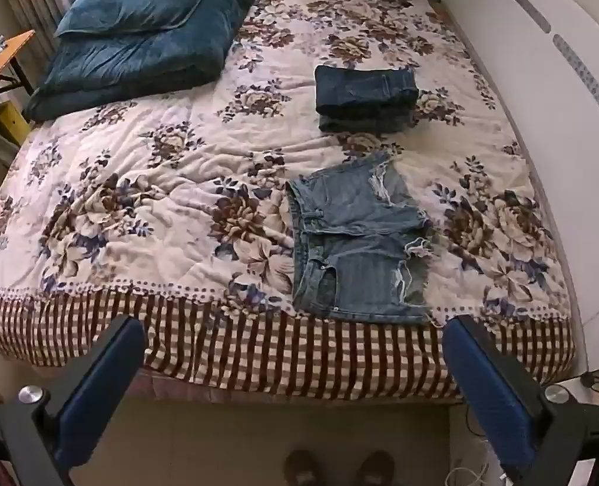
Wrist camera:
Estimate how far the bed near [172, 340] lies from the blue quilt near [148, 41] in the physical scene. (in inches) A rough figure will do. Write numbers in words.
Answer:
forty-two inches
Estimate how far the light denim shorts near [358, 237] lies from the surface at [136, 285] in the physical scene. (in inches) A rough figure will do. Write numbers in words.
Answer:
twenty-one inches
Estimate how far the surface at [244, 151] lies from the surface at [311, 411] in the physical scene. (in inches) A rough figure will do. Write numbers in words.
Answer:
thirty-three inches
